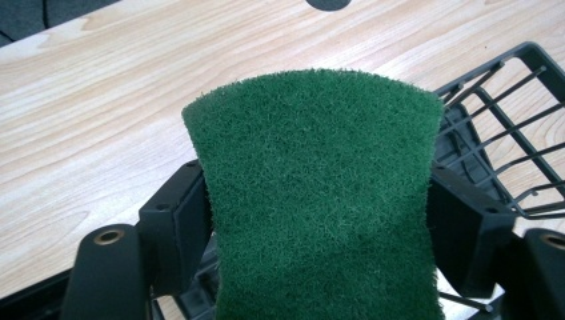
Which has the larger distance to the camera, the spot at (19, 250) or the spot at (163, 227)? Answer: The spot at (19, 250) sits farther back.
In this picture, how far from the camera is the spot at (421, 146)? Answer: The spot at (421, 146) sits about 7.5 cm away.
Is the gap between the camera and the spot at (179, 270) smaller than 14 cm? Answer yes or no. Answer: Yes
How far does the spot at (536, 208) lie from the point of view of this shot? Answer: The depth is 18.8 cm.
Is the spot at (264, 238) out past 5 cm from the camera? Answer yes or no. Answer: Yes
